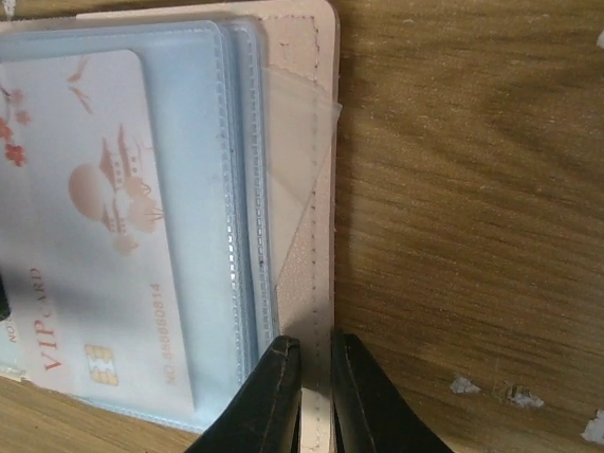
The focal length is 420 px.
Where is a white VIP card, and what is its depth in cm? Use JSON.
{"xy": [67, 177], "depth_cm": 9.5}
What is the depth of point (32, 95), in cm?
9.2
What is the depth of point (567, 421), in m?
0.09
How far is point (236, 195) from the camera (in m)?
0.09
